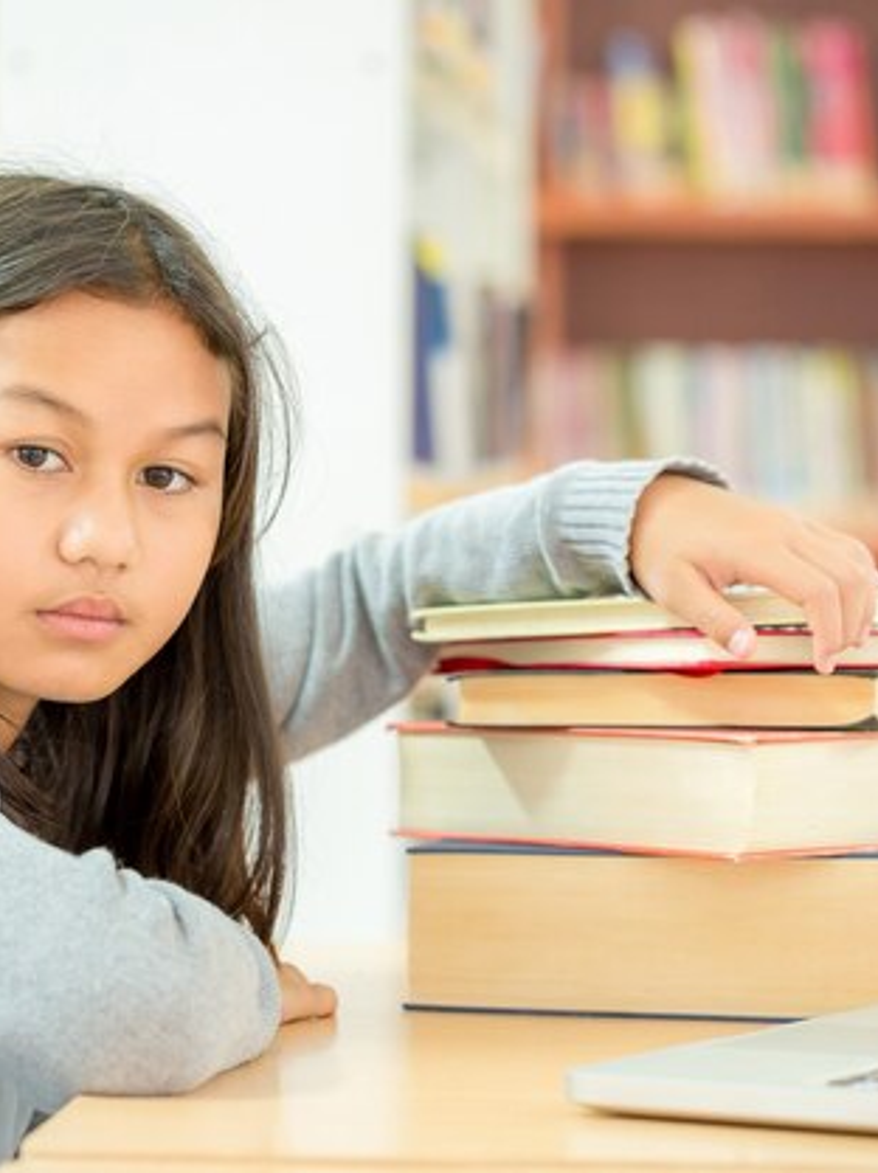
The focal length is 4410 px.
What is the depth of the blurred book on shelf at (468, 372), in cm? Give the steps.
Edge pixels: (433, 246), (429, 471)
Real size ≈ 16.0 cm
Apparent size = √((433 - 429)² + (471 - 246)²) = 225 px
Distance = focal length × real size / apparent size = 4410 × 16.0 / 225 = 313.6 cm
